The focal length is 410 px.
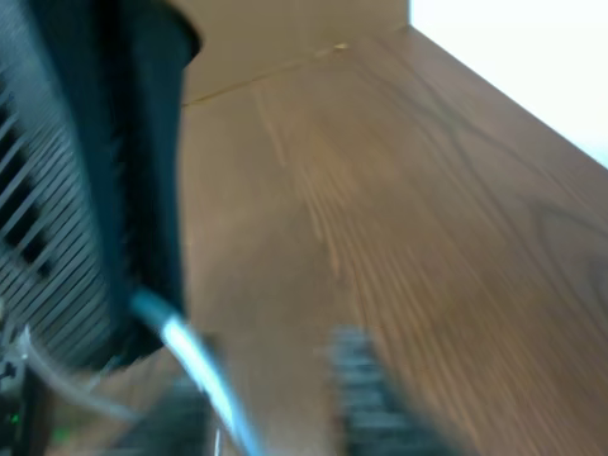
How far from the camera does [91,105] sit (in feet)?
0.23

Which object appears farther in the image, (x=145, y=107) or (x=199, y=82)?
(x=199, y=82)

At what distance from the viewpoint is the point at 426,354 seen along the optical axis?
0.42 m

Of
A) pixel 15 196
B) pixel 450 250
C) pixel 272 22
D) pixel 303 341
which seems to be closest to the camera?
pixel 15 196

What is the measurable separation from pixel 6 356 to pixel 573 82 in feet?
2.55

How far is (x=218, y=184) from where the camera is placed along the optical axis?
65.5 cm

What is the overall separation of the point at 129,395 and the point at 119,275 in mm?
457

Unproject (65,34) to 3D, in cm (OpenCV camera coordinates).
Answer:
(-4.1, -3.4, 6.7)

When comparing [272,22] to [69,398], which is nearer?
[69,398]

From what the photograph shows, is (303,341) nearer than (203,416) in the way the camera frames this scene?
No

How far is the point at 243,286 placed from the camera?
1.691ft

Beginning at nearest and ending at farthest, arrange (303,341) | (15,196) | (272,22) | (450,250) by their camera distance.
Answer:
(15,196)
(303,341)
(450,250)
(272,22)

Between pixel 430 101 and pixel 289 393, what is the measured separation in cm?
50.0

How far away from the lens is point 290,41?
2.644ft

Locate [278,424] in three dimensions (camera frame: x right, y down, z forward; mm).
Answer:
(-26, 193, 402)

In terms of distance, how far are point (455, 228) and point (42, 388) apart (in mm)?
535

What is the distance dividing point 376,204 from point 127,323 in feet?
1.68

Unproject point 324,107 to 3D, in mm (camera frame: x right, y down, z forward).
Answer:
(35, -214, 731)

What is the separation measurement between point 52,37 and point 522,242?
0.51m

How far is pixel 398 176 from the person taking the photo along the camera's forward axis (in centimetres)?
58.5

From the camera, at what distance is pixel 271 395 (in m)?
0.42

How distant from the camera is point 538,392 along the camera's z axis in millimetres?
381

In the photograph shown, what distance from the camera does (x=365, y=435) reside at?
8.2cm
